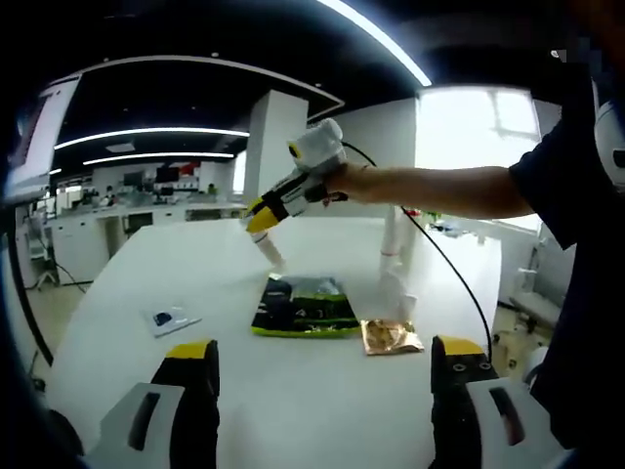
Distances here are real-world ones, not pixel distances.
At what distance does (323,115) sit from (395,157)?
180.7 cm

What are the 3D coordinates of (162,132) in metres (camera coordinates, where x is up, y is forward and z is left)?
(2.535, 3.040, 3.556)

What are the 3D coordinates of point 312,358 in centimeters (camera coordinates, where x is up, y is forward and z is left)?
(-10.1, 16.9, 0.8)

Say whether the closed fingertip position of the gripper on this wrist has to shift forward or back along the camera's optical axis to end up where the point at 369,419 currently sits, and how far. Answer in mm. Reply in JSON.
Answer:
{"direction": "back", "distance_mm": 21}

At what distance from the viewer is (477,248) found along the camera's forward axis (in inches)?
30.68

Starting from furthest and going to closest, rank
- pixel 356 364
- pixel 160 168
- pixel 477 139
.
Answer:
pixel 160 168
pixel 477 139
pixel 356 364

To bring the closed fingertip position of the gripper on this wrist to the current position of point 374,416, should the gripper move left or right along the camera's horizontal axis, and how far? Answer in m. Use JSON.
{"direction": "right", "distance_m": 0.039}

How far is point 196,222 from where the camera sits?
2.933 feet

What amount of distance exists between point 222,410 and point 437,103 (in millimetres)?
3113

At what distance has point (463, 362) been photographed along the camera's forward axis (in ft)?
0.210

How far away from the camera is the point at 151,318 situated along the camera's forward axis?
0.173m

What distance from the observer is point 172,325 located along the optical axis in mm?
173

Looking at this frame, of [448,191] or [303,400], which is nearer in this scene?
[303,400]

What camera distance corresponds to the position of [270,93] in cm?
233.9

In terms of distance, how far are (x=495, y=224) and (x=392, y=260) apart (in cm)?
214.8

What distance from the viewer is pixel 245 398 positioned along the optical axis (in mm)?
114

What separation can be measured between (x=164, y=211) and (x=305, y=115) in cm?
242.6

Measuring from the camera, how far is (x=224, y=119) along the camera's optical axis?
10.889 ft

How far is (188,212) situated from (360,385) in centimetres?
249.6

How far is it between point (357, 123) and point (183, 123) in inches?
137.82

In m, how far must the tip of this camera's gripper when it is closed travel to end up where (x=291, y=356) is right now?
0.071

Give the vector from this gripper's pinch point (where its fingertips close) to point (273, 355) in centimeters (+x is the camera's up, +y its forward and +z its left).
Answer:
(-4.9, 4.3, 4.2)

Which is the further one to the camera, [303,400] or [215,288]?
[215,288]

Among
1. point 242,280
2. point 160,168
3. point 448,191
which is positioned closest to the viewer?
point 448,191

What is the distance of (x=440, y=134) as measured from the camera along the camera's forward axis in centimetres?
199.6

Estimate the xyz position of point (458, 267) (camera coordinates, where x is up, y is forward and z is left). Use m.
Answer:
(-0.057, 0.472, -0.369)

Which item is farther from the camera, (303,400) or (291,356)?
(291,356)
